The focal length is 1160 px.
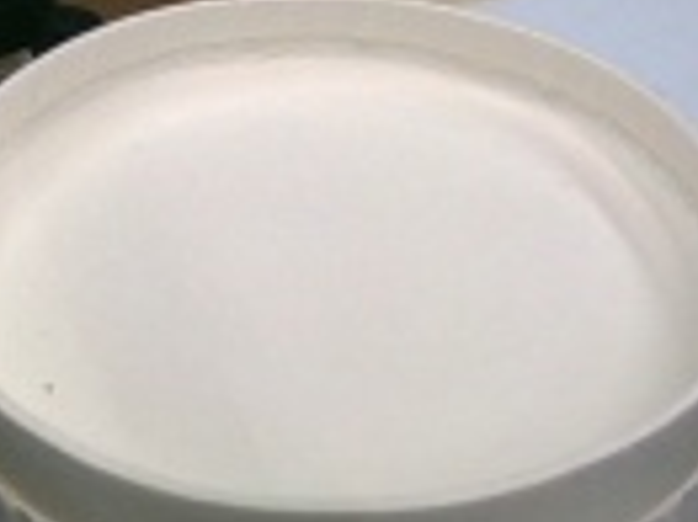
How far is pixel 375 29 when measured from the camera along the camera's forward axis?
10.7 cm

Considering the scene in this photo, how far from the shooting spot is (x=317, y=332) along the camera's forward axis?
0.258ft

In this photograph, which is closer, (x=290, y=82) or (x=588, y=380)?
(x=588, y=380)

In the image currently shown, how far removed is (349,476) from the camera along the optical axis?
6.9 cm

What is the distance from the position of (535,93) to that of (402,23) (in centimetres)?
1.4

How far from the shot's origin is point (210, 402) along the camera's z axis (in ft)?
0.240

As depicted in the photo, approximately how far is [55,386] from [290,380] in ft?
0.050

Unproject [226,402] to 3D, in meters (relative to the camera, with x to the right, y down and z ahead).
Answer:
(-0.008, 0.009, 0.073)

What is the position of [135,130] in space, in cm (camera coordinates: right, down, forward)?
(-1.8, -1.1, 9.4)

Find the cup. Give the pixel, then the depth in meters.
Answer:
(338,274), 0.083 meters

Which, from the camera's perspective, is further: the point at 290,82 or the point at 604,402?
the point at 290,82

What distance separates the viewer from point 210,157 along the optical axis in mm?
92

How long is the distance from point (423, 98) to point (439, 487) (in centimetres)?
4.2

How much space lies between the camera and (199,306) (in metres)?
0.080

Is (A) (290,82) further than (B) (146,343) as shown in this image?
Yes

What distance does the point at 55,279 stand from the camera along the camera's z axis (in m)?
0.080

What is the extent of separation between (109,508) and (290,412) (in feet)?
0.044

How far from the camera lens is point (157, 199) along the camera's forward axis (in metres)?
0.088
